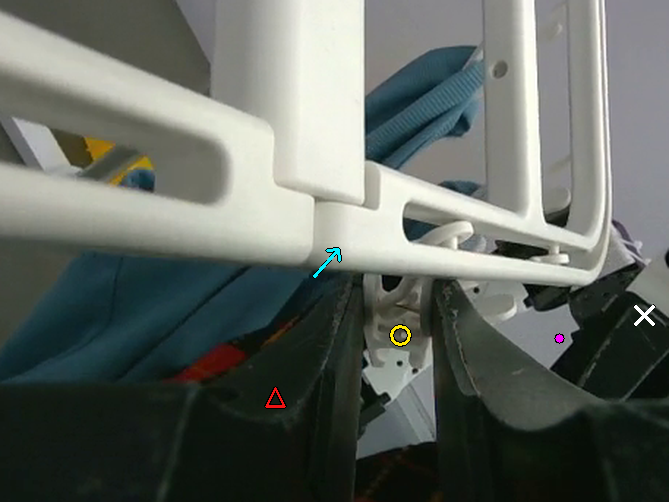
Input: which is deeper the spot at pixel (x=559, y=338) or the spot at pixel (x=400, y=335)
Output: the spot at pixel (x=559, y=338)
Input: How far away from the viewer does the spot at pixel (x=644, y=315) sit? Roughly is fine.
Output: approx. 22 centimetres
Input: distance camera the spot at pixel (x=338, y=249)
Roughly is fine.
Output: approx. 10 centimetres
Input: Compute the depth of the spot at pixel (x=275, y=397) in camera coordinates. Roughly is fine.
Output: approx. 8 centimetres
